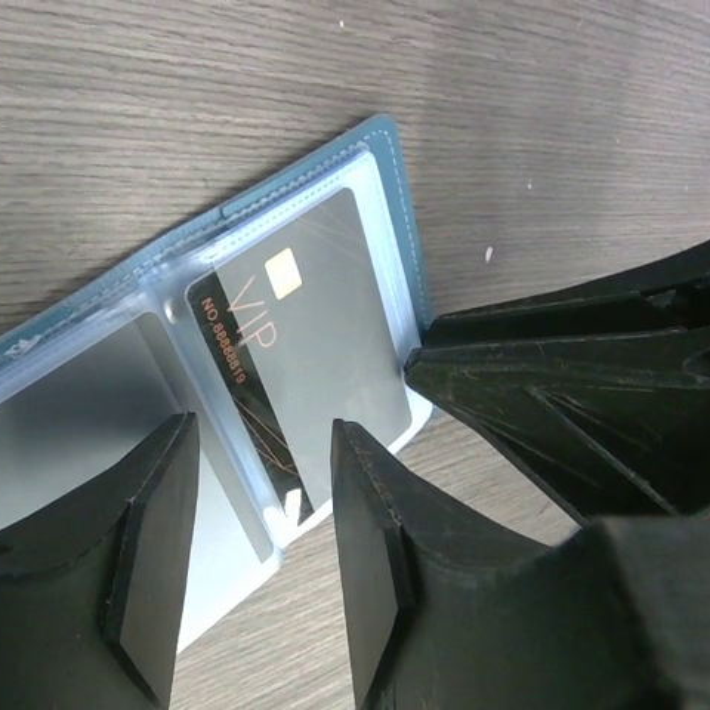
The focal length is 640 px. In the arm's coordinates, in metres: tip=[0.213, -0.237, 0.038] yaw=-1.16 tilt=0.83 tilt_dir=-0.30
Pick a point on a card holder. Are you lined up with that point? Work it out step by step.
Card holder: at (249, 326)
Spot straight below the gripper: (214, 409)
Gap right in the image ≈ 0.011 m
Gap up in the image ≈ 0.022 m
Image right, in the arm's axes = (cos(yaw), sin(yaw)) = (cos(-1.16), sin(-1.16)) = (0.399, -0.917)
Image up, in the arm's axes = (-sin(yaw), cos(yaw)) = (0.917, 0.399)
Move = gap right × image right + gap up × image up = 0.011 × (0.399, -0.917) + 0.022 × (0.917, 0.399) = (0.025, -0.001) m
New position = tip + move = (0.213, -0.237) + (0.025, -0.001) = (0.238, -0.238) m
Distance to move = √(0.025² + (-0.001)²) = 0.025 m
Lined up (within 0.02 m)? 0.025 ≥ 0.02, so no
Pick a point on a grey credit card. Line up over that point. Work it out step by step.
Grey credit card: at (289, 314)
Spot straight below the gripper: (214, 409)
Gap right in the image ≈ 0.023 m
Gap up in the image ≈ 0.023 m
Image right, in the arm's axes = (cos(yaw), sin(yaw)) = (cos(-1.16), sin(-1.16)) = (0.399, -0.917)
Image up, in the arm's axes = (-sin(yaw), cos(yaw)) = (0.917, 0.399)
Move = gap right × image right + gap up × image up = 0.023 × (0.399, -0.917) + 0.023 × (0.917, 0.399) = (0.030, -0.012) m
New position = tip + move = (0.213, -0.237) + (0.030, -0.012) = (0.243, -0.249) m
Distance to move = √(0.030² + (-0.012)²) = 0.032 m
Lined up to begin with (within 0.02 m)? 0.032 ≥ 0.02, so no
